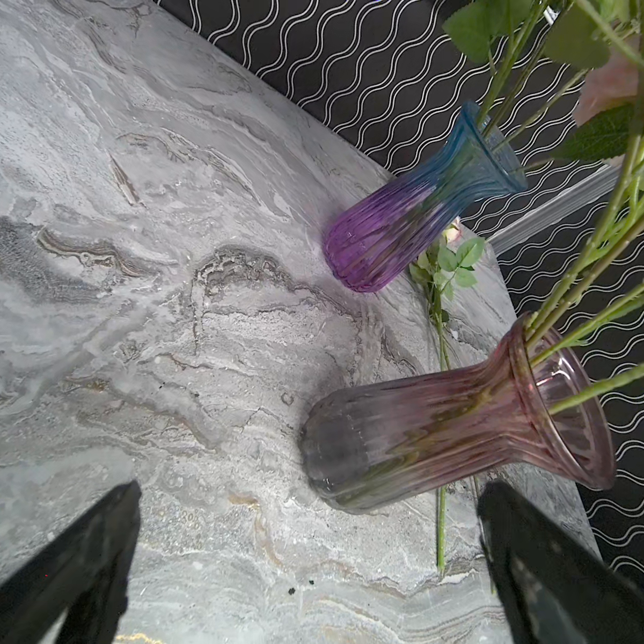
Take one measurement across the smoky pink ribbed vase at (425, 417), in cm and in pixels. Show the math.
Physical span: about 22.2 cm
Endpoints: (303, 430), (596, 401)
Span in the image = sqrt((596 - 303)^2 + (430 - 401)^2) = 294 px
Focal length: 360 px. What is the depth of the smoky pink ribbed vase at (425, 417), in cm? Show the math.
Depth = focal length * physical span / span in the image = 360 * 22.2 / 294 = 27.2 cm
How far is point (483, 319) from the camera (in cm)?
70.4
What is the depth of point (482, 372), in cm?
22.6
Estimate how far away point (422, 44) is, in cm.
57.1
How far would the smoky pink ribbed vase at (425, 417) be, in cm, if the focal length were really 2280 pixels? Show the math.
Depth = focal length * physical span / span in the image = 2280 * 22.2 / 294 = 172.2 cm
